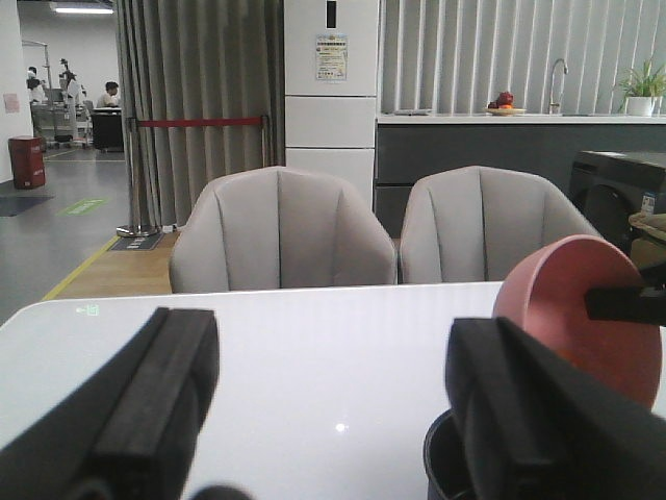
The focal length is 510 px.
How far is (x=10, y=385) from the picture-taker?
607 millimetres

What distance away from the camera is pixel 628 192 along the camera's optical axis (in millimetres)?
1970

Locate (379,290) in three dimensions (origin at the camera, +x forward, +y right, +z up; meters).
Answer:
(0.906, 0.081, -0.109)

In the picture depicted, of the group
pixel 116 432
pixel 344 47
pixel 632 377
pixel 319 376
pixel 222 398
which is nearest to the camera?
pixel 116 432

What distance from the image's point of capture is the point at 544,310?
39.9cm

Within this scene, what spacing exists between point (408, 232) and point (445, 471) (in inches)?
29.70

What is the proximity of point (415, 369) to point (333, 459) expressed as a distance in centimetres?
19.8

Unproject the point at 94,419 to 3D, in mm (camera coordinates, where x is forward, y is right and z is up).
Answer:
(73, -34, -27)

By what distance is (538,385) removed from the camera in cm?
8.8

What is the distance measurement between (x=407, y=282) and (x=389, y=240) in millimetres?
101

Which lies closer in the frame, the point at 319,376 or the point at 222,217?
the point at 319,376

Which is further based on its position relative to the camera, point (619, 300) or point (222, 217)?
point (222, 217)

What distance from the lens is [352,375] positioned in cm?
63.7

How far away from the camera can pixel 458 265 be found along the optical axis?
121.7cm

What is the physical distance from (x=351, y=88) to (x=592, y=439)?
3074mm

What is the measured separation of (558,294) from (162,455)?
1.237 feet

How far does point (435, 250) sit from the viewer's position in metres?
1.185

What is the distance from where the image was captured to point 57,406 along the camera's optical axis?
0.076 meters

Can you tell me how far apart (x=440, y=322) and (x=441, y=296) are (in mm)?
103

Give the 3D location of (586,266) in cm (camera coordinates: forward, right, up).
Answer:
(38.0, 18.6, -2.7)

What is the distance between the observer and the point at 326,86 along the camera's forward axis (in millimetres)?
3018

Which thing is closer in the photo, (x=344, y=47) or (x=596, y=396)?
(x=596, y=396)

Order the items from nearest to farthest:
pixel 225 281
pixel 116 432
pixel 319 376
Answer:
1. pixel 116 432
2. pixel 319 376
3. pixel 225 281
